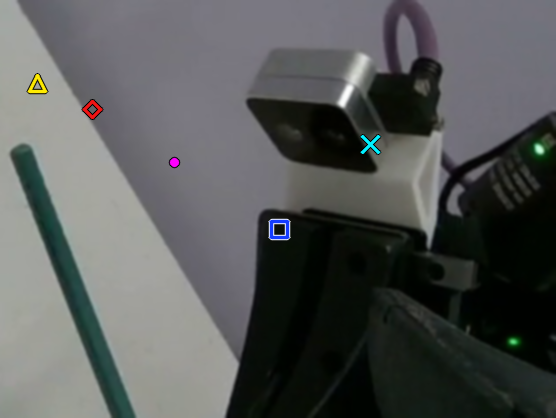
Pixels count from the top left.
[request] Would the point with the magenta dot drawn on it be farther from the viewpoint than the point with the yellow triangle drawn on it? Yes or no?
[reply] Yes
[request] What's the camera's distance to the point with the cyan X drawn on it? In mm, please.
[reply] 234 mm
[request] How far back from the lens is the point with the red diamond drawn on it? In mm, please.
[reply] 808 mm
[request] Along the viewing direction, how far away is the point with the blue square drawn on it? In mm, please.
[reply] 246 mm
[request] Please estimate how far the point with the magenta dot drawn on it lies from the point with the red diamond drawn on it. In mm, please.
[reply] 119 mm
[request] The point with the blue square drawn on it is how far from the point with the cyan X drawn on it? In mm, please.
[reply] 43 mm
